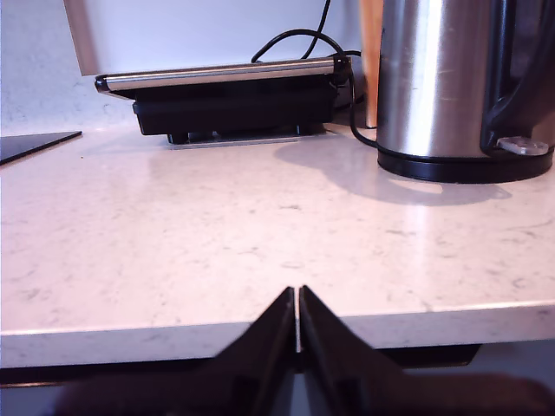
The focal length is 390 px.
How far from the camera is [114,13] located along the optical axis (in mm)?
631

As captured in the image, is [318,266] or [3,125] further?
[3,125]

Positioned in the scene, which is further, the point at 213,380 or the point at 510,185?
the point at 510,185

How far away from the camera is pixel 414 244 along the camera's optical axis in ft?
0.679

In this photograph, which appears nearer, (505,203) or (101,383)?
(101,383)

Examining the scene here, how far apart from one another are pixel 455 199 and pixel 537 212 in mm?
46

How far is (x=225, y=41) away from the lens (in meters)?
0.642

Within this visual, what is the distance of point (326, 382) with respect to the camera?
8.3 cm

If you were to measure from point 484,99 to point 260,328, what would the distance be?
23.1 centimetres

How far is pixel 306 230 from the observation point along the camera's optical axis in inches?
9.43

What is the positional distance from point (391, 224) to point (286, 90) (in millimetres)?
306

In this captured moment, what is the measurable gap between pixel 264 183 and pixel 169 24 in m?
0.445

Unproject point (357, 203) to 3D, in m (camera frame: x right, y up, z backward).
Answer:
(0.049, 0.009, -0.271)

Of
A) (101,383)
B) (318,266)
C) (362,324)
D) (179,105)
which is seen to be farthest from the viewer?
(179,105)

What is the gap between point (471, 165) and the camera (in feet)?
0.902

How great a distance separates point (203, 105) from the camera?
1.581 ft

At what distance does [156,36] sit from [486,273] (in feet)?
2.104

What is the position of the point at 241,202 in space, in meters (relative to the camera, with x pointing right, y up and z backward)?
(-0.035, 0.010, -0.297)

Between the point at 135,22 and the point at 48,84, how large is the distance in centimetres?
19.1

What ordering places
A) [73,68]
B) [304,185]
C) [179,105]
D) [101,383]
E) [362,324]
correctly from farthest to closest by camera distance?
[73,68] → [179,105] → [304,185] → [362,324] → [101,383]

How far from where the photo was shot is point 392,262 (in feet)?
0.635

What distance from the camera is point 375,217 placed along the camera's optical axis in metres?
0.246

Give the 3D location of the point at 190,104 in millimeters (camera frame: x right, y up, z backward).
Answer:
(-118, 136, -479)
